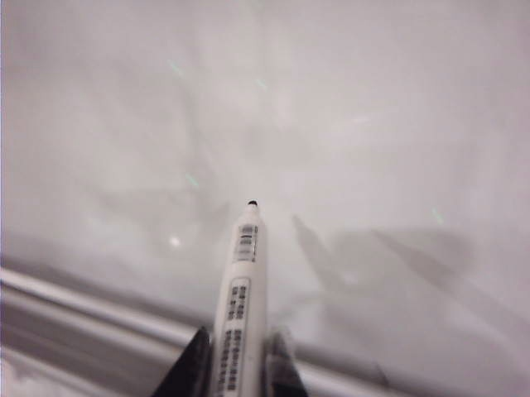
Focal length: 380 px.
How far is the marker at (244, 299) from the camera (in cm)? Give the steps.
Actual size ≈ 1.4 cm
Endpoints: (219, 298), (267, 300)
Size in pixels = √((267 − 219)² + (300 − 298)²) = 48 px
Distance = focal length × actual size ÷ size in pixels = 380 × 1.4 ÷ 48 = 11.1 cm
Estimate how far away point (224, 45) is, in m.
0.22
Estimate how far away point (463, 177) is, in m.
0.20
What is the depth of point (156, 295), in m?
0.34
